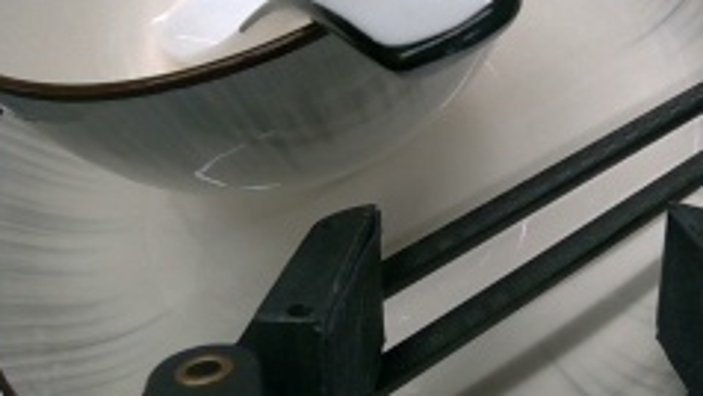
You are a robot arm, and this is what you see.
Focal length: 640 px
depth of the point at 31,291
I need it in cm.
14.6
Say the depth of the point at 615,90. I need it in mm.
150
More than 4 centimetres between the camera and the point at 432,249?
yes
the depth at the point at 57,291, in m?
0.149
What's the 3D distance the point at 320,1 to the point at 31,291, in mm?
102
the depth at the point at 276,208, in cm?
15.9
